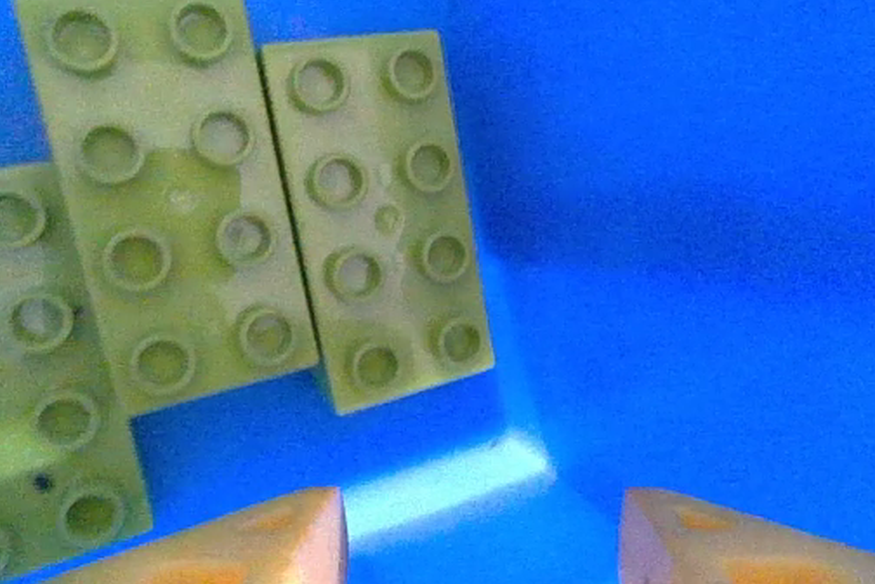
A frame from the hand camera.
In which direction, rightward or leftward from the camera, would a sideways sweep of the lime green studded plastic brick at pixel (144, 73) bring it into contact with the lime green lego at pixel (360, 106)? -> rightward
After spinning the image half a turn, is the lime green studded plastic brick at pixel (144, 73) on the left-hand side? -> no
